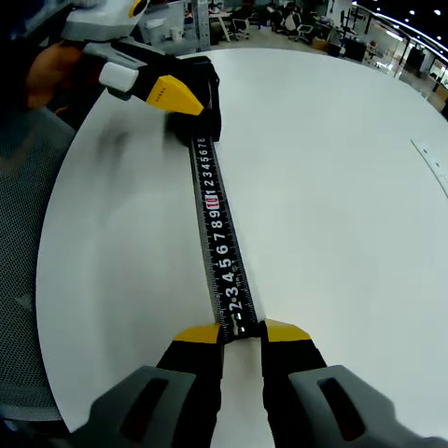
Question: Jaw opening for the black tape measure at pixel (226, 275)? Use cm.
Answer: 2.4 cm

